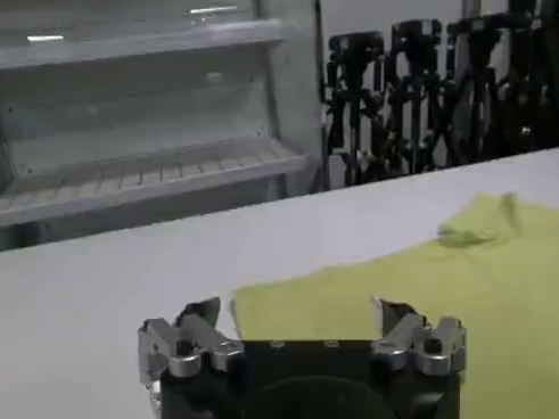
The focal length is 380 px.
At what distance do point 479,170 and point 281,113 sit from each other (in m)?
0.758

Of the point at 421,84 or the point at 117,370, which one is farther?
the point at 421,84

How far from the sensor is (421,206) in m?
0.560

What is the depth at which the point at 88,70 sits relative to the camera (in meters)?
1.195

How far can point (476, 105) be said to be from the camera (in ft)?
4.646

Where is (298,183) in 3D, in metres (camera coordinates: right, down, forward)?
(0.078, -0.104, 1.528)

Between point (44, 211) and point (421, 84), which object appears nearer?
point (44, 211)

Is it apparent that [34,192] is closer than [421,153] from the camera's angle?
Yes

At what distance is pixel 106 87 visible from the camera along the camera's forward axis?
122.5 centimetres

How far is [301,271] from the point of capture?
0.429 metres

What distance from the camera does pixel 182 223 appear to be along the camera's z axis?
1.902 feet

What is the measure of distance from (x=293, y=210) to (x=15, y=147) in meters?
1.082

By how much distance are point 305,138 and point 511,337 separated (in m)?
0.875

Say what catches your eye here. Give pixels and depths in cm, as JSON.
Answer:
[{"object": "T-shirt", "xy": [478, 285], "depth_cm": 37.2}]

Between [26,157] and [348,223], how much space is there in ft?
3.828

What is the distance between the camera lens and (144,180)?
3.430 ft

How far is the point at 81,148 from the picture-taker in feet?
4.115

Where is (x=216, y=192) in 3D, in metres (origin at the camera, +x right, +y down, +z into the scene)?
(-0.237, -0.062, 1.418)
